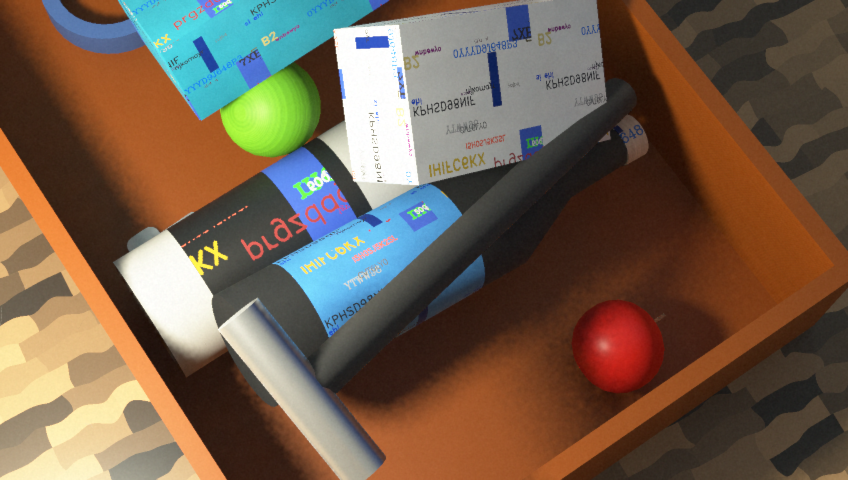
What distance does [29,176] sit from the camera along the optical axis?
964 mm

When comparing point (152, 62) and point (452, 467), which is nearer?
point (452, 467)

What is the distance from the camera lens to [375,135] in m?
0.926

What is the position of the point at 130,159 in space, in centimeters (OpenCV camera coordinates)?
(-20.5, -5.6, 109.4)

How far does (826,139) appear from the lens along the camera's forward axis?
1.111m

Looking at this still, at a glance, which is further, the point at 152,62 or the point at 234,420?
the point at 152,62

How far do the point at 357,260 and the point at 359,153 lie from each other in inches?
2.58

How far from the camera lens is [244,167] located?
1.093 meters

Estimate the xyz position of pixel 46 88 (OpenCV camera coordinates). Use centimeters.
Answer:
(-26.8, -10.7, 111.1)

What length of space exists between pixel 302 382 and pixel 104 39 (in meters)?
0.385

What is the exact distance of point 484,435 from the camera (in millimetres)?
1034

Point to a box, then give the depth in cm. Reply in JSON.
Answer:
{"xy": [466, 87], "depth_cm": 92.2}

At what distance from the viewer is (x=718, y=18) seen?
3.742 feet

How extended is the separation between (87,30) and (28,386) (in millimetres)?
252

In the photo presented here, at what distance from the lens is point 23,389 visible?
3.419ft

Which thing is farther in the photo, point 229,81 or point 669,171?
point 669,171

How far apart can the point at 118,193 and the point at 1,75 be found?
0.126 m

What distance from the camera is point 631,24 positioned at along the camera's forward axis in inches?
40.09
